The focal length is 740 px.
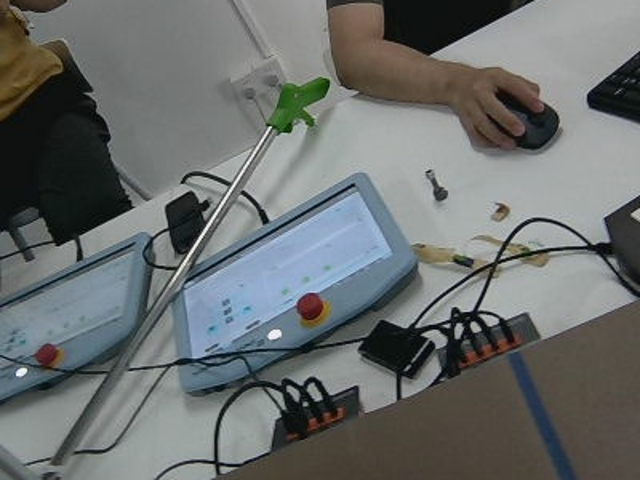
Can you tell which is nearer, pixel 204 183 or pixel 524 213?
pixel 524 213

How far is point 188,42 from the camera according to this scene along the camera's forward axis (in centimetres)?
232.1

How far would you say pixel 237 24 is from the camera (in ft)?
7.609

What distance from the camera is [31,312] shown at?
109.7cm

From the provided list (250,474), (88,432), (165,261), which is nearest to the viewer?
(250,474)

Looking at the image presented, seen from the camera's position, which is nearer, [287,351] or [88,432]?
[287,351]

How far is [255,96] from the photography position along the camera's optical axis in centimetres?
244.7

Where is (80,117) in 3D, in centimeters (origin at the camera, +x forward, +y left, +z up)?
(152.8, 50.4, 25.8)

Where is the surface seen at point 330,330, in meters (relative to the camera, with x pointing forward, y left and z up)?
(0.789, -0.011, -0.096)

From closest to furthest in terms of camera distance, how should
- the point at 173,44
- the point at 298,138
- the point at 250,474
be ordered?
the point at 250,474 → the point at 298,138 → the point at 173,44

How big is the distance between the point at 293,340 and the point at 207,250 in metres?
0.298

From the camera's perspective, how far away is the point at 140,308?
976mm

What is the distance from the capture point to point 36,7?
136.8cm

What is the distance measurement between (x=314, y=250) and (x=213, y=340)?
15.9 centimetres

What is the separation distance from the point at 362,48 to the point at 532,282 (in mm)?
535

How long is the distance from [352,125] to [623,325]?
64.3 centimetres

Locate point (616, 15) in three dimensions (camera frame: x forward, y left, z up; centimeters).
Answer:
(100.2, -39.8, 30.2)

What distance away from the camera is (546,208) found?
807 mm

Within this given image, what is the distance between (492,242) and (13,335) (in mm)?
702

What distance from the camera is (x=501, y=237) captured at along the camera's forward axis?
2.648 ft

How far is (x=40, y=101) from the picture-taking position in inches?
60.13

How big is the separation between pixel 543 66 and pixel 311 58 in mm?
1510

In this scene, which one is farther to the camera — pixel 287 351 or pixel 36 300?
pixel 36 300
